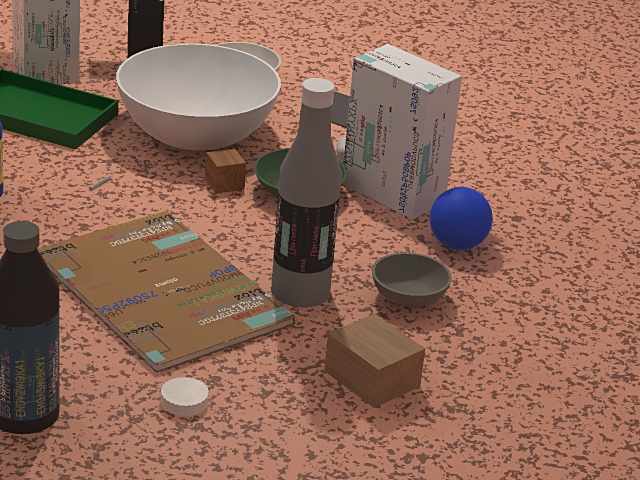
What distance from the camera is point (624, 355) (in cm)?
168.8

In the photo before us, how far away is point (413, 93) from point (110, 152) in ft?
1.210

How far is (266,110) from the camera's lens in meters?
1.945

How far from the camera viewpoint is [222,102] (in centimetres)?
205.2

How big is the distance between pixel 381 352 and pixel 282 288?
0.168m

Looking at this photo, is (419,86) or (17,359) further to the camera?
(419,86)

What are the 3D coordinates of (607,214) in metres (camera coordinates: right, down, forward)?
(0.320, -0.028, 1.925)

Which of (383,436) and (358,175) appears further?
(358,175)

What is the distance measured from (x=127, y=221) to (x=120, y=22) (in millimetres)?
507

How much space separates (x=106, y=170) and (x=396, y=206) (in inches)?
12.81

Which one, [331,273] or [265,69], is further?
[265,69]

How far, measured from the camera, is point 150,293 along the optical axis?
5.577 ft

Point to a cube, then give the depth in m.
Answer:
[225,170], 1.885 m

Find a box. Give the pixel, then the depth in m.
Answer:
(400,129), 1.846 m

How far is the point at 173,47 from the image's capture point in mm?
2046

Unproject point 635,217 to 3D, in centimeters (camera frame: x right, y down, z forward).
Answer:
(35.1, -2.5, 192.4)

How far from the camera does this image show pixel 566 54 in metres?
2.283

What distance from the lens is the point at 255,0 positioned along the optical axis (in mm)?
2355

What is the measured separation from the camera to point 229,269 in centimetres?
174.9
